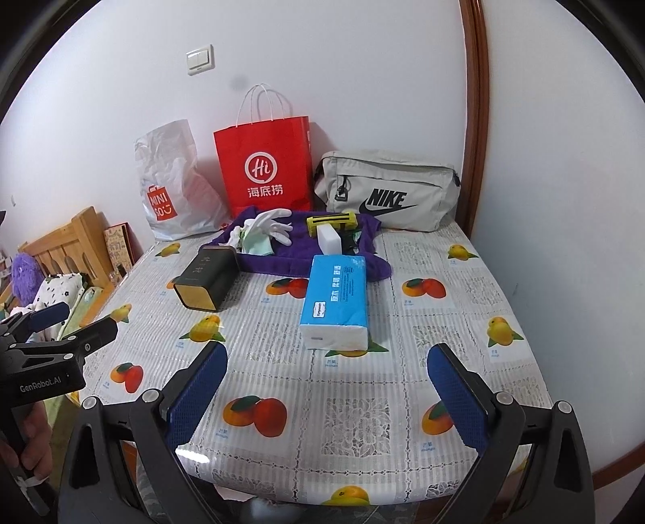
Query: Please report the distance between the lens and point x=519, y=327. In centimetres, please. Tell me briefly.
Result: Estimated at 33.4 cm.
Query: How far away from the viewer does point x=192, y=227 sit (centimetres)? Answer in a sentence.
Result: It's roughly 60.2 cm from the lens.
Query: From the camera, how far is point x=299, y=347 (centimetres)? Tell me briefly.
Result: Around 35.0 cm.
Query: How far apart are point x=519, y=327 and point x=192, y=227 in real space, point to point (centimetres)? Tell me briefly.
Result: roughly 79.0 cm
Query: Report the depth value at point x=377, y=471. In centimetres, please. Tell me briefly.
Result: Maybe 20.4 cm.
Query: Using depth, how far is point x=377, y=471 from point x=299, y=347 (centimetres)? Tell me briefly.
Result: About 20.5 cm.
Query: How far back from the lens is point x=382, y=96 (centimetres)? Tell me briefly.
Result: Depth: 55.6 cm.
